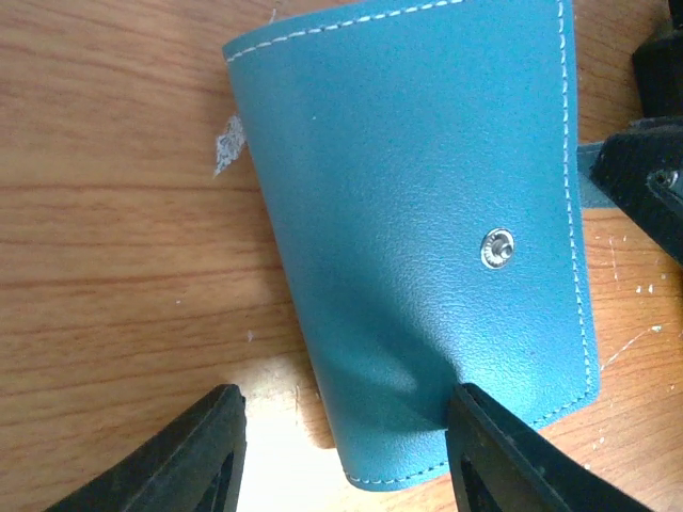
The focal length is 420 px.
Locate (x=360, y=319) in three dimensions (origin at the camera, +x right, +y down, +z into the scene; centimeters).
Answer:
(0.4, 1.3, 8.5)

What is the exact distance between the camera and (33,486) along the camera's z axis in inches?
3.09

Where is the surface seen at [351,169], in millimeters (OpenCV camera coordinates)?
(2, -16, 77)

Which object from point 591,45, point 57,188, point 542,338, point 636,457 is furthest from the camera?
point 636,457

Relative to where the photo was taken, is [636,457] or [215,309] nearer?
[215,309]

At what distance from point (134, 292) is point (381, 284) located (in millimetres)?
50

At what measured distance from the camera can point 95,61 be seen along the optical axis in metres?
0.08

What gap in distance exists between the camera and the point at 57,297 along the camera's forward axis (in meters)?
0.08

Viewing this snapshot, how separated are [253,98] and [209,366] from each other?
0.191ft

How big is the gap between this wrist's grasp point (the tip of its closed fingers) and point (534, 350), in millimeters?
48

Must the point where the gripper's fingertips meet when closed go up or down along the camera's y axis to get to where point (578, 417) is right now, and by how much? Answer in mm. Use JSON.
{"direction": "down", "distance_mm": 36}

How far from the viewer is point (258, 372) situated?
3.95 inches

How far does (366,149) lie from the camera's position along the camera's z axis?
76 millimetres

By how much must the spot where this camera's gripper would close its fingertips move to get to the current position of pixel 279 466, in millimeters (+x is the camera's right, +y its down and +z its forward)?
(-16, 19, 11)

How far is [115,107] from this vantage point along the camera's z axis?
3.10 inches

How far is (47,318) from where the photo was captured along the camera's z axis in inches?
3.02

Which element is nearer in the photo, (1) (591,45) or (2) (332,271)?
(2) (332,271)

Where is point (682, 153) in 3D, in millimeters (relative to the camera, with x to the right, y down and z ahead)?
(86, -26, 103)

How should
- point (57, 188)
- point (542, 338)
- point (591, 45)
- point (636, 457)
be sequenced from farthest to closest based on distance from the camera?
point (636, 457)
point (591, 45)
point (542, 338)
point (57, 188)

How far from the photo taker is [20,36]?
71 mm

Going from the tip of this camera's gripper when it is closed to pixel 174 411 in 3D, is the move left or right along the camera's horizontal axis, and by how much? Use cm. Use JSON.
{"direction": "left", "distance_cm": 3.7}

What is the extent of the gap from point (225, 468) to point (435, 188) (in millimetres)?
72

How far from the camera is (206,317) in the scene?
0.303 feet

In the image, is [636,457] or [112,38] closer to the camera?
[112,38]

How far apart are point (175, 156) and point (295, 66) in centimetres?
3.2

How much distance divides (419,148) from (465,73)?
0.02 m
